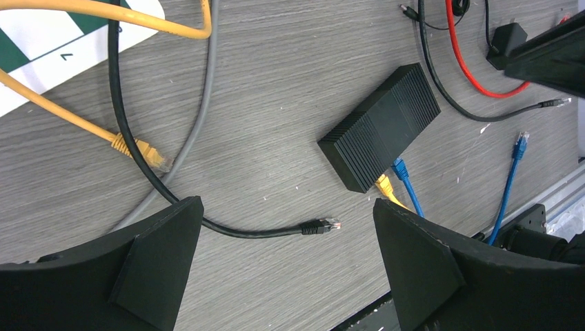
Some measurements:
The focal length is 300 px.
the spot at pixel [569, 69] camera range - 24.6 cm
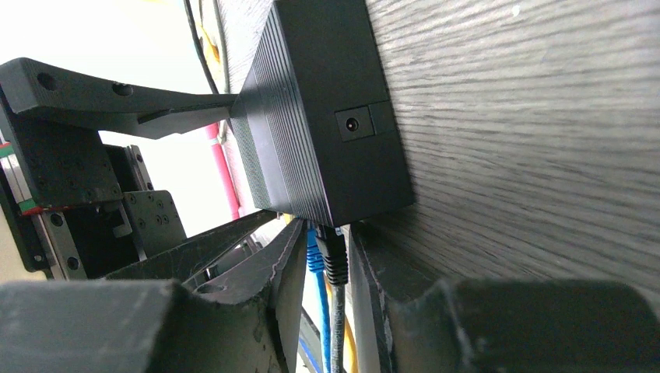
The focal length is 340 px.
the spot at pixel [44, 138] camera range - 14.5 cm
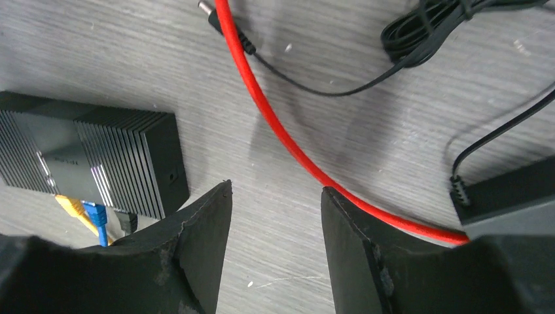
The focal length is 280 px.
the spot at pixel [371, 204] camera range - 16.9 cm
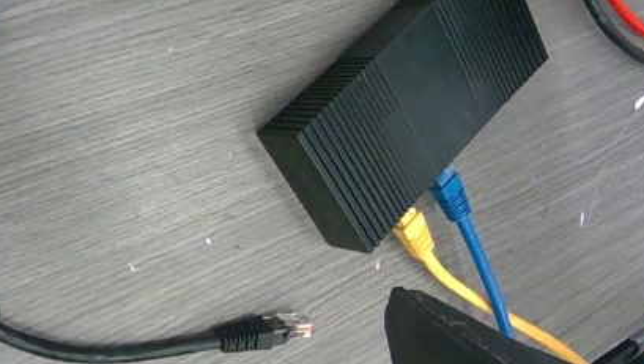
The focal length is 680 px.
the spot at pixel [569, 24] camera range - 40.5 cm
